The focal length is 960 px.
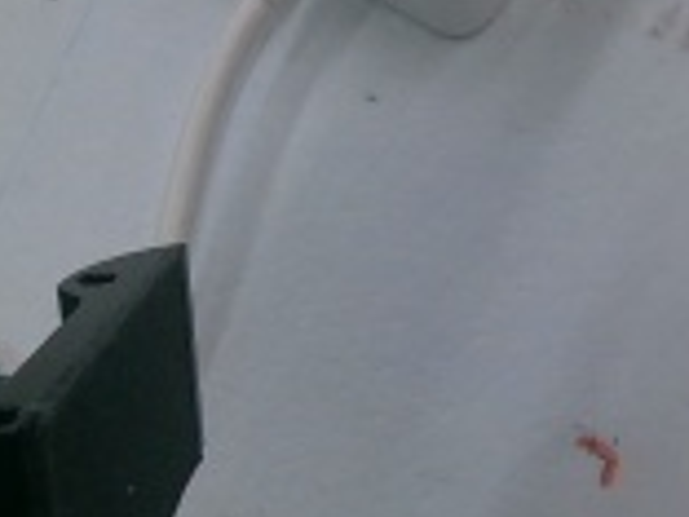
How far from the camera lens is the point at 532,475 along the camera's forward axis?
0.629 ft

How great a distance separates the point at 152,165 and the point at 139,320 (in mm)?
137

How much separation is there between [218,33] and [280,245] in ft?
0.181

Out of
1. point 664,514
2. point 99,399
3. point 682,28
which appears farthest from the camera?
point 682,28

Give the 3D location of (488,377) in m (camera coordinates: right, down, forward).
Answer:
(0.030, 0.025, 0.198)

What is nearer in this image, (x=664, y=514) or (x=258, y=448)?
(x=664, y=514)

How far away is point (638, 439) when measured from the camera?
0.188 metres

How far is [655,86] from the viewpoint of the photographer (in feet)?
0.671

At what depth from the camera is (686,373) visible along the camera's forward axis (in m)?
0.189

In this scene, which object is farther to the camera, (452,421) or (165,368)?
(452,421)

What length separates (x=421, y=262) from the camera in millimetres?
208

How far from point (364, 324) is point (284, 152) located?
0.145 feet

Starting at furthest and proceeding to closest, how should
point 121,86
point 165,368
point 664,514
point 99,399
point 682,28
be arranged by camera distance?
point 121,86
point 682,28
point 664,514
point 165,368
point 99,399

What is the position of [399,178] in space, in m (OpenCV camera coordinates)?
(0.013, -0.017, 0.213)

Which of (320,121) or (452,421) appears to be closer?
(452,421)

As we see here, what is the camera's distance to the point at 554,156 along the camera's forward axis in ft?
0.676

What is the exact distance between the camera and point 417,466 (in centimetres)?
19.8

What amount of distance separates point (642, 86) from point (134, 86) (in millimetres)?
118

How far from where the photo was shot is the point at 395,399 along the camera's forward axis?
0.202 m

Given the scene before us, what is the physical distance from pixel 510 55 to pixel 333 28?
4.2cm

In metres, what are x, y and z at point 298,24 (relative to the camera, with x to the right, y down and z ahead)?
(-0.010, -0.054, 0.228)

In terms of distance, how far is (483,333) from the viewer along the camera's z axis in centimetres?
20.1

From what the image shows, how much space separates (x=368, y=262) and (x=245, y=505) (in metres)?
0.058
